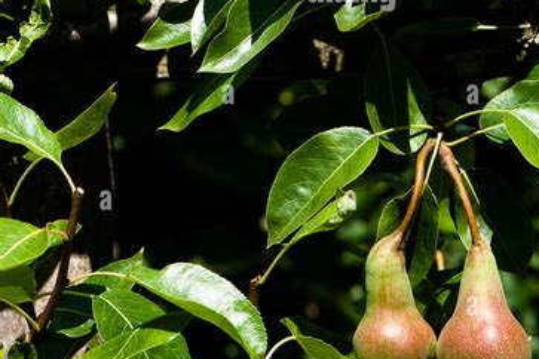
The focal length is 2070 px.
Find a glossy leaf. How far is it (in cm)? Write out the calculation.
Pixel: (317, 177)
Edge pixels: (268, 224), (364, 129)
Span in the image = √((364 - 268)² + (224 - 129)²) = 135 px
Actual span ≈ 6.6 cm
Depth = focal length · actual span / span in the image = 2070 · 6.6 / 135 = 101.2 cm
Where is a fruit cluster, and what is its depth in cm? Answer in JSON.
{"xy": [469, 330], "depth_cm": 95.7}
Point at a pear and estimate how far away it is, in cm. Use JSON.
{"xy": [483, 334], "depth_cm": 95.3}
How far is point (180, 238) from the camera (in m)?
1.427
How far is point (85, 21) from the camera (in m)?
1.139
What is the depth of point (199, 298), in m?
0.997
